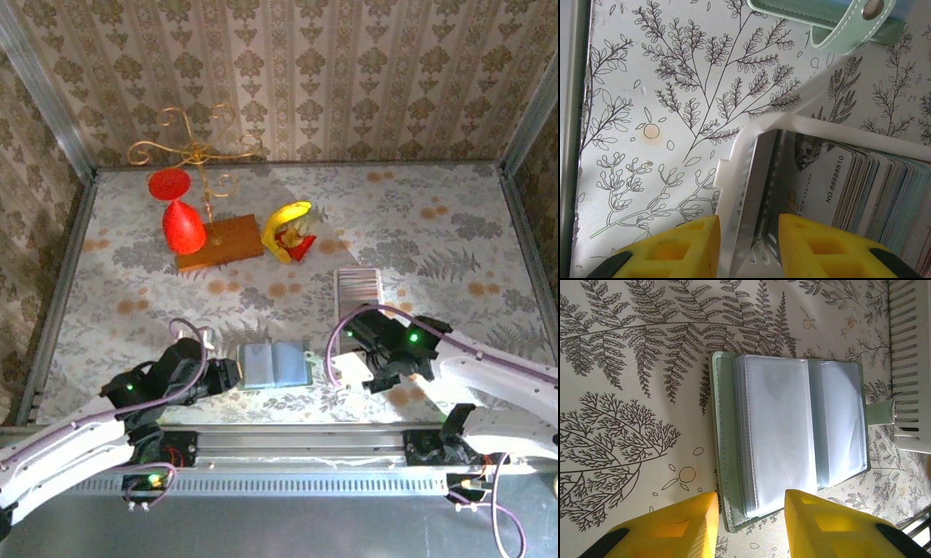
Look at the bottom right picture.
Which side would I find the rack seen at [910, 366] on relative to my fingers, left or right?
Right
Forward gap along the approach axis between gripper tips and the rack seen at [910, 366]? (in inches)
Roughly 6.6 inches
